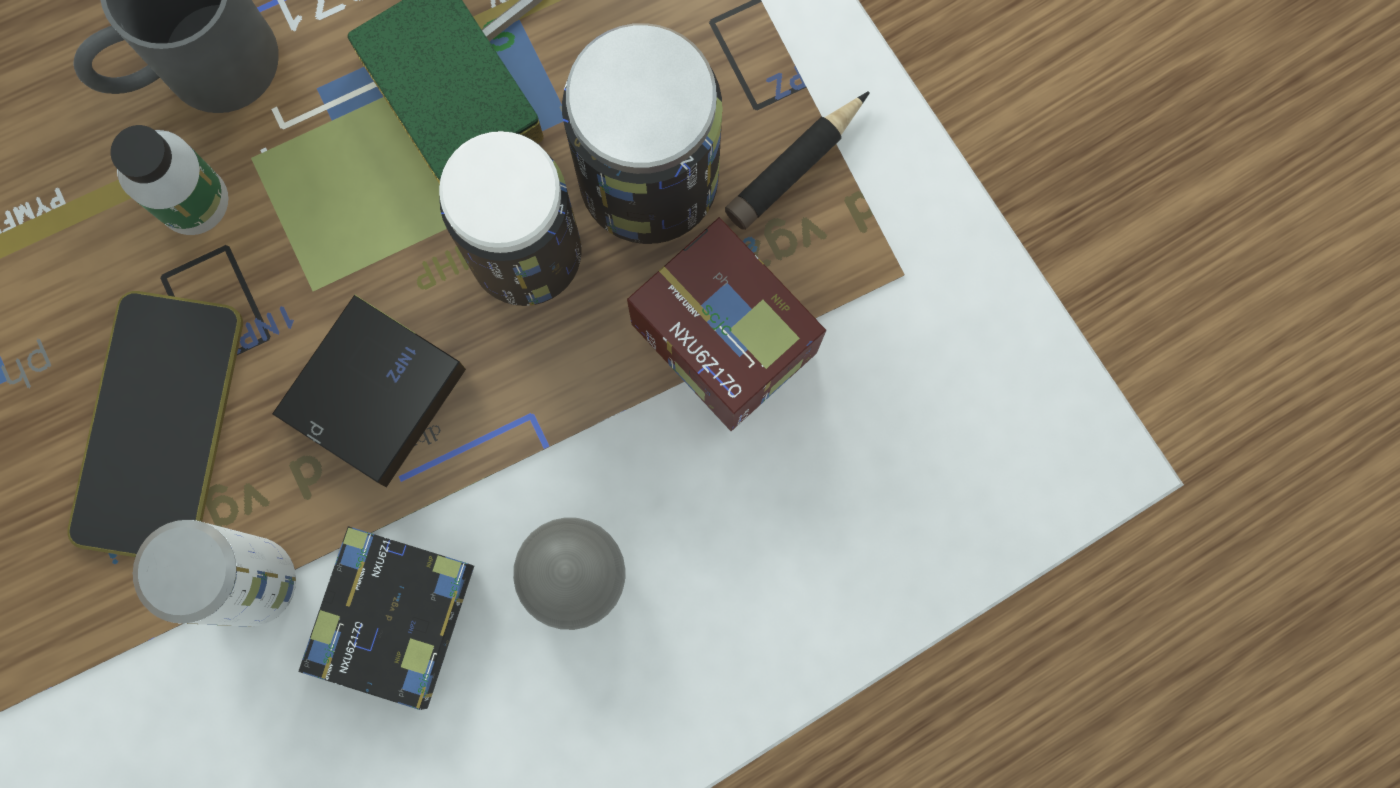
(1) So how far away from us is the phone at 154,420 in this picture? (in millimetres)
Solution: about 955 mm
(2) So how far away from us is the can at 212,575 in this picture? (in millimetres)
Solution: about 815 mm
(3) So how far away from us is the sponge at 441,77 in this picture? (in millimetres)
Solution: about 956 mm
